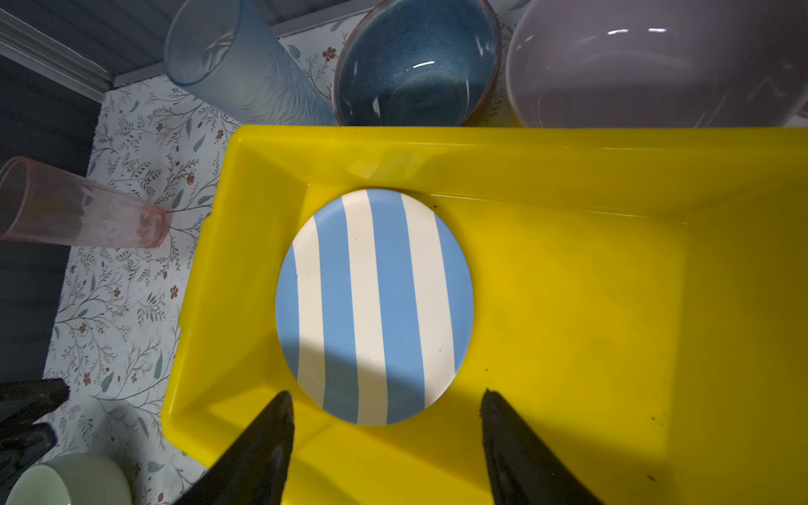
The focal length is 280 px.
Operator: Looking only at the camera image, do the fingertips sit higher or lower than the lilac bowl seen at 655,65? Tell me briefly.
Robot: The fingertips are lower in the camera image.
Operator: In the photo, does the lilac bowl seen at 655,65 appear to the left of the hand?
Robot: no
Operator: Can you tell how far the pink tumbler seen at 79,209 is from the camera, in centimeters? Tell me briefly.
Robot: 31.8 centimetres, roughly.
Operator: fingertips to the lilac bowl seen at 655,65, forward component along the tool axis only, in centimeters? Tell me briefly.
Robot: Roughly 19.7 centimetres.
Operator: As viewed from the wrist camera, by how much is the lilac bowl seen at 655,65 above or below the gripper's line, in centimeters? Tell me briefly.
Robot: 10.6 centimetres up.
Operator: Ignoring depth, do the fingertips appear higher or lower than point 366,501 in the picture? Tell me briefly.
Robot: In the picture, the fingertips appear higher than point 366,501.
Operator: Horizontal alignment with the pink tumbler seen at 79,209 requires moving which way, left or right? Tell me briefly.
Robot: My answer: left.
